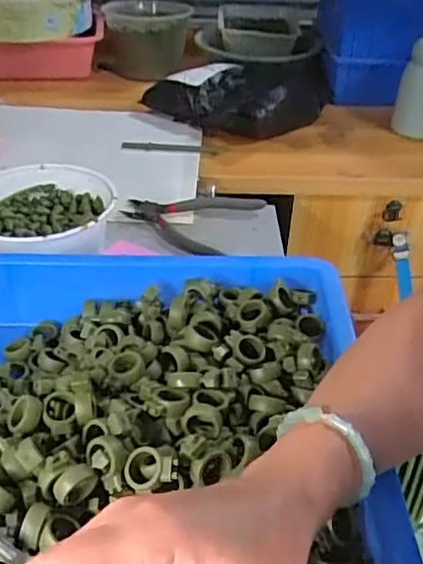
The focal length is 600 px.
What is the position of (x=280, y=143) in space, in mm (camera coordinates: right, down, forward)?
(111, -221, 961)

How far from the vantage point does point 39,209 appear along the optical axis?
717mm

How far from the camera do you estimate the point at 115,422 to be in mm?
379

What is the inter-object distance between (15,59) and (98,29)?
274mm

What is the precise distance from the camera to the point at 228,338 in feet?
1.578

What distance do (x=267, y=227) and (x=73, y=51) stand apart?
63.5 cm

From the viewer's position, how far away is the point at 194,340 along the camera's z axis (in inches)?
18.82

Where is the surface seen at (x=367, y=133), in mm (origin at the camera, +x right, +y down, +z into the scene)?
(260, -247, 1004)

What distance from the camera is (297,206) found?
2.878ft

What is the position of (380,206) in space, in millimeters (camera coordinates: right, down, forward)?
(252, -113, 897)

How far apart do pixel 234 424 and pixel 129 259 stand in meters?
0.195

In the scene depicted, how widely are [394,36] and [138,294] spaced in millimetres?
677

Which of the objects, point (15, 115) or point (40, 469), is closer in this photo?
point (40, 469)

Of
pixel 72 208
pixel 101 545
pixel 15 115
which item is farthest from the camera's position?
pixel 15 115

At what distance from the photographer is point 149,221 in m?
0.761

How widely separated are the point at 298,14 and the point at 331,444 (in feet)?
3.969

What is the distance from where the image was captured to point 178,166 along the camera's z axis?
92.7 cm

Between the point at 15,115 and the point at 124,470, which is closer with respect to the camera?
the point at 124,470

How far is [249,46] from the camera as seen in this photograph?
3.577ft

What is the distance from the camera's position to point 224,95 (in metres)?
0.977

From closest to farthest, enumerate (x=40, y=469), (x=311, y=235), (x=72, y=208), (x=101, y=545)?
(x=101, y=545)
(x=40, y=469)
(x=72, y=208)
(x=311, y=235)

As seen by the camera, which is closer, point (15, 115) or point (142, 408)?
point (142, 408)

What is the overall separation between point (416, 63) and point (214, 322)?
2.045 feet
